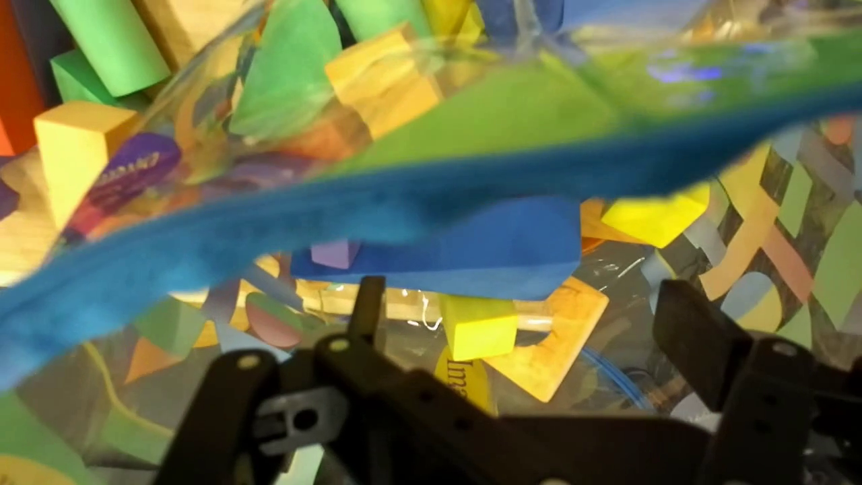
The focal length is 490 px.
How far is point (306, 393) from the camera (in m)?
0.109
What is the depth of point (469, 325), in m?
0.275
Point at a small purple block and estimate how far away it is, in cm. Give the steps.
Pixel: (333, 254)
Edges: (311, 255), (355, 255)
Size in the image = 355 - 311 = 44 px
Real size ~ 2.4 cm
Distance from the camera = focal length * real size / size in the image = 490 * 2.4 / 44 = 26.7 cm
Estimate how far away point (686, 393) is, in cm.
24.2
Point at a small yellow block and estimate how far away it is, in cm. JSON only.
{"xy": [654, 219], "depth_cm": 25.0}
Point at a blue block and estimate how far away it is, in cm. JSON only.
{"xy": [504, 256], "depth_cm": 23.3}
